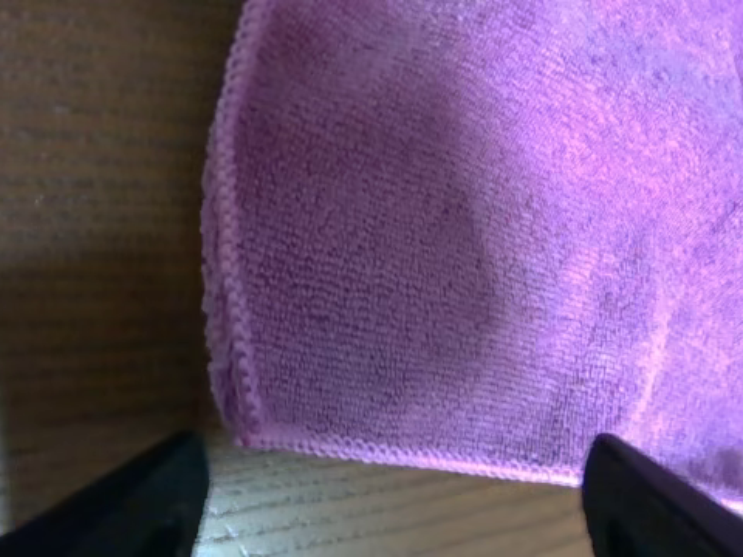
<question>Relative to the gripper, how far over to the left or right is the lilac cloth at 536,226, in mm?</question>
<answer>Right by 39 mm.</answer>
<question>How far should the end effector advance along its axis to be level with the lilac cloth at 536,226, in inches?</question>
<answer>~2.1 in.</answer>
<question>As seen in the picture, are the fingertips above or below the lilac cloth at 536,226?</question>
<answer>Below.</answer>
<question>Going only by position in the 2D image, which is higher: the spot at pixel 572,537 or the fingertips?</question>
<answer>The fingertips.</answer>
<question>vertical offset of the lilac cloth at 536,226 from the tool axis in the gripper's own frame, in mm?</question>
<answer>Up by 27 mm.</answer>
